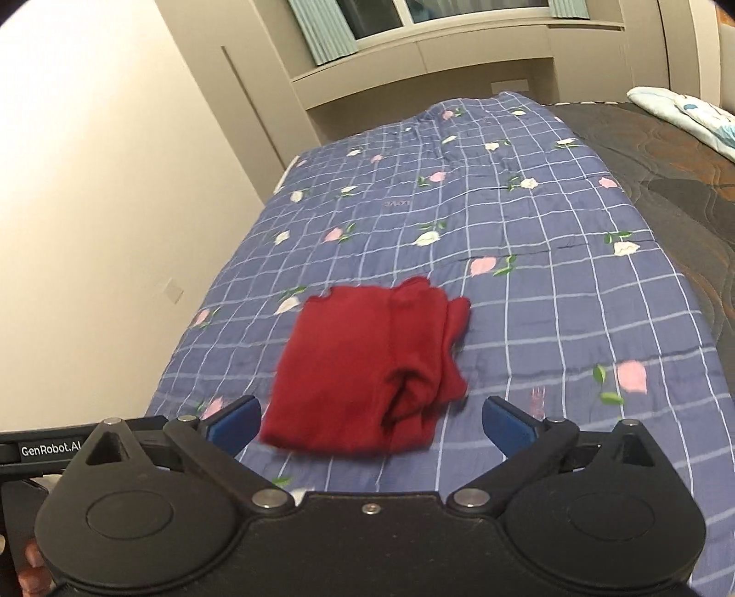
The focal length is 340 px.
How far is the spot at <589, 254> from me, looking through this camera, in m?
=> ~0.445 metres.
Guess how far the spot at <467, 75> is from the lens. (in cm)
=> ~169.2 centimetres.
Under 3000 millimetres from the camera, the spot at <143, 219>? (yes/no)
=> Yes.
